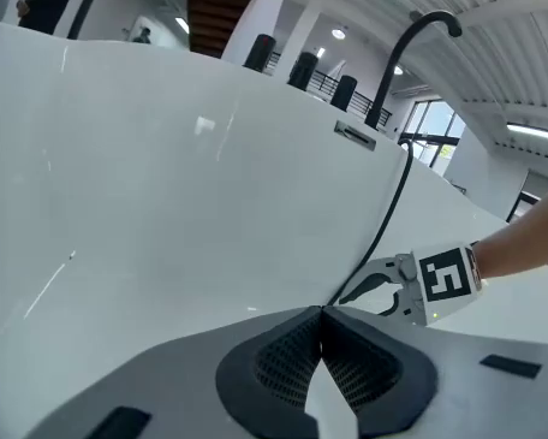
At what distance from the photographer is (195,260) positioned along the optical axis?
1.273 feet

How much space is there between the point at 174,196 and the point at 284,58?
114.47 inches

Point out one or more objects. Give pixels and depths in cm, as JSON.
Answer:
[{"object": "hose", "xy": [388, 214], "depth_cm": 41.0}, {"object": "black curved faucet pipe", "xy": [394, 58], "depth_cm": 28.4}]

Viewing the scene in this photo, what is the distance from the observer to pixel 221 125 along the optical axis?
32.4cm

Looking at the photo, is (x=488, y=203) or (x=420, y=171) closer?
(x=420, y=171)

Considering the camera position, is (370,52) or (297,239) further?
(370,52)

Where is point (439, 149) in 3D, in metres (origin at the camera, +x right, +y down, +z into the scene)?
(5.688, -2.557, 4.505)

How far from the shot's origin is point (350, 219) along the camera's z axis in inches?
16.04

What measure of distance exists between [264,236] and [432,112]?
8748mm

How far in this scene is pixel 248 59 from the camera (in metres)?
0.30

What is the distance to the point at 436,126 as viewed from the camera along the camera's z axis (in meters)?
4.63

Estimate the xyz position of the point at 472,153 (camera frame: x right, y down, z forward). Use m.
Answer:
(5.514, -1.967, 3.069)

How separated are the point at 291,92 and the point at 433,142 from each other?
25.271 feet

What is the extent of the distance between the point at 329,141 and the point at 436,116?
8315mm

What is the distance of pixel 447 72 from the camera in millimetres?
1755

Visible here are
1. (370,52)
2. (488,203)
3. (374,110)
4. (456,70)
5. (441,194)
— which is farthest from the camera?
(370,52)

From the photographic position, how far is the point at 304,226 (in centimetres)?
39.8

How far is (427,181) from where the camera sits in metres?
0.41
